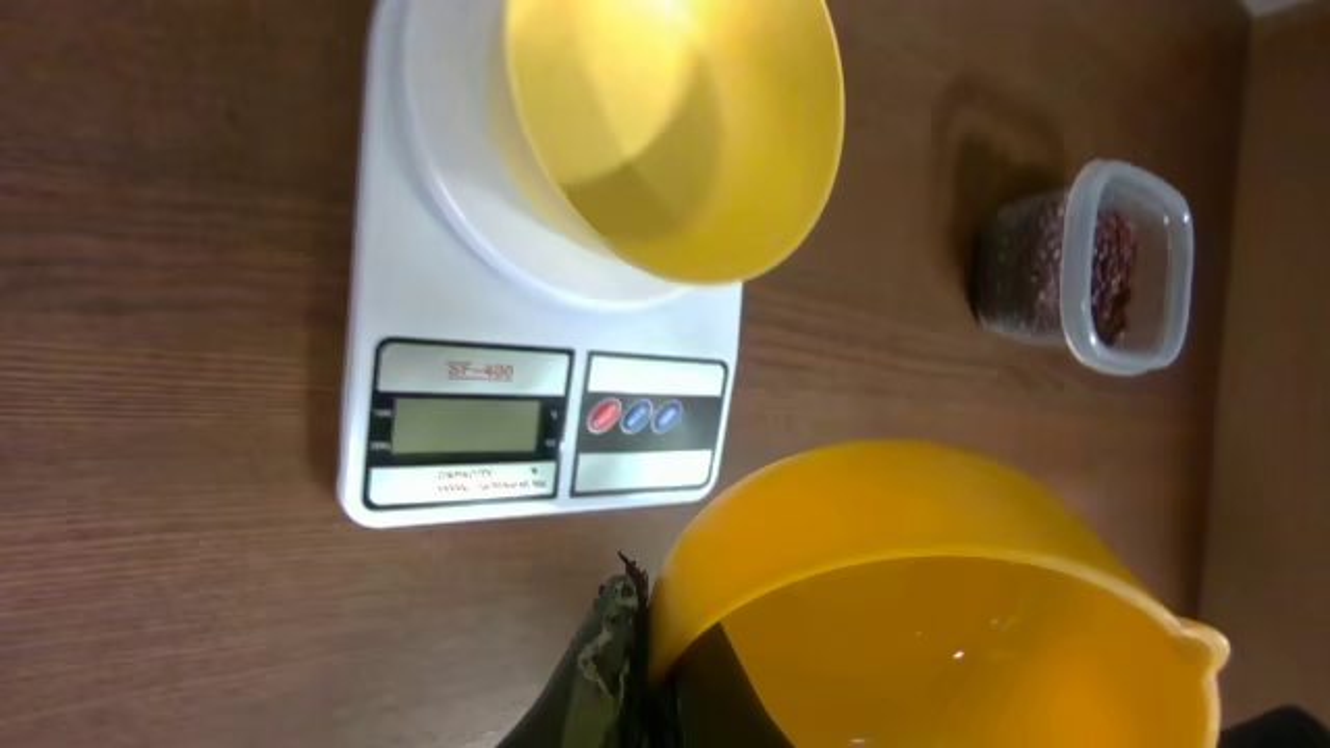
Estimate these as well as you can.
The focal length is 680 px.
the display span across	1.8 cm
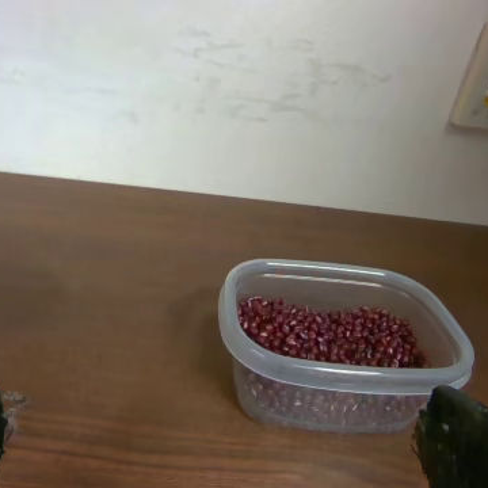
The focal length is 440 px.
the bowl at (x=304, y=393) span across	15.5 cm
